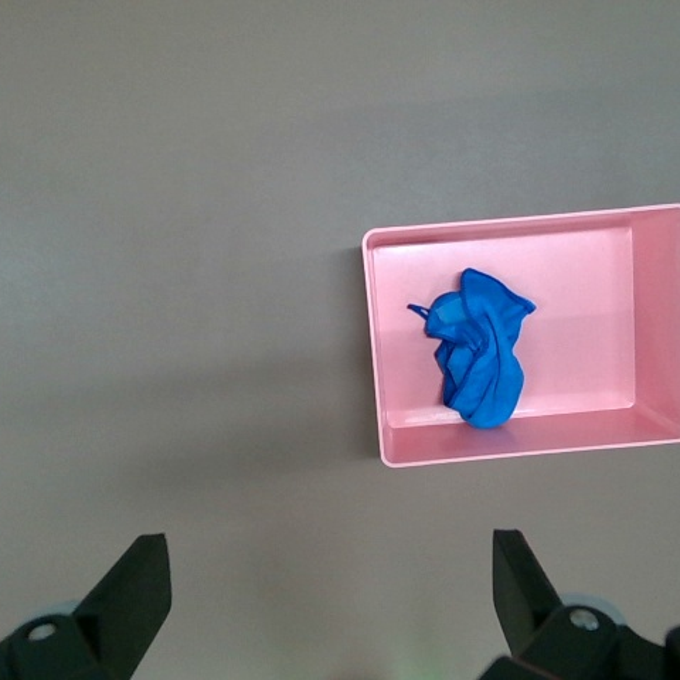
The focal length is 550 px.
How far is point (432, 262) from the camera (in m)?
0.63
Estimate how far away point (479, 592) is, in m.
0.69
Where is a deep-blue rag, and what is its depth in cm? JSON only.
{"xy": [482, 347], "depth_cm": 61.4}
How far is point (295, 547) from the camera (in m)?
0.68
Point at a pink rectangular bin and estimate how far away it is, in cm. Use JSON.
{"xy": [660, 326], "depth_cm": 59.1}
